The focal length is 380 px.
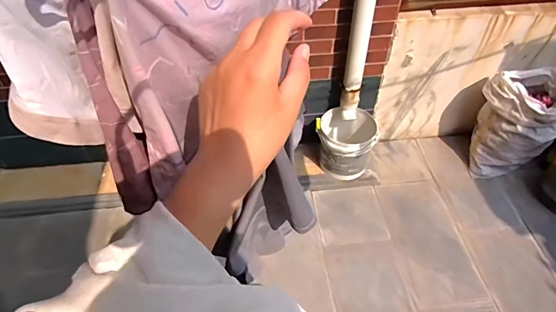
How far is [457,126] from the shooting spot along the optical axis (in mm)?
1846

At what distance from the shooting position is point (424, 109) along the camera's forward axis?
6.035ft

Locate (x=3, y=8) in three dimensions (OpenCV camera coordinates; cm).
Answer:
(-16.0, -8.6, 22.3)

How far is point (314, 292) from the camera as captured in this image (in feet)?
4.63

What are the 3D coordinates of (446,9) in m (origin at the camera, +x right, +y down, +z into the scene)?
(0.656, -0.571, 1.490)

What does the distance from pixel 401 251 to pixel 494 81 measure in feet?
2.71

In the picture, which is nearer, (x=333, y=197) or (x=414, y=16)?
(x=414, y=16)

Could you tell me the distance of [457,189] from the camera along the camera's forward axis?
1755 millimetres

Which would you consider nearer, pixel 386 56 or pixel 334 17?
pixel 334 17

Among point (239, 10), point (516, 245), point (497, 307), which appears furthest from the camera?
point (516, 245)

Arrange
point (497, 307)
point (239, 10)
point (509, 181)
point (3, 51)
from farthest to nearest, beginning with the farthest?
point (509, 181), point (497, 307), point (239, 10), point (3, 51)

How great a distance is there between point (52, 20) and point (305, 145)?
157.1cm

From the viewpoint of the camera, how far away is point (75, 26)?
25.1 cm

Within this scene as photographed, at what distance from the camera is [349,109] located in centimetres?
165.5

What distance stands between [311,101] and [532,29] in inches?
37.95

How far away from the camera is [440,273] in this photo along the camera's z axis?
1485 millimetres

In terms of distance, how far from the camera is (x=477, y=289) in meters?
1.45

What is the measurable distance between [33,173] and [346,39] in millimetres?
1678

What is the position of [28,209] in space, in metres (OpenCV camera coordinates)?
(-1.100, 0.237, 1.688)

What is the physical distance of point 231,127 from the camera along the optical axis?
0.26 metres

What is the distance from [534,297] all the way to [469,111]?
0.81m

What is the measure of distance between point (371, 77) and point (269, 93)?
4.957 feet

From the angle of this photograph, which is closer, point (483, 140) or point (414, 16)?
point (414, 16)
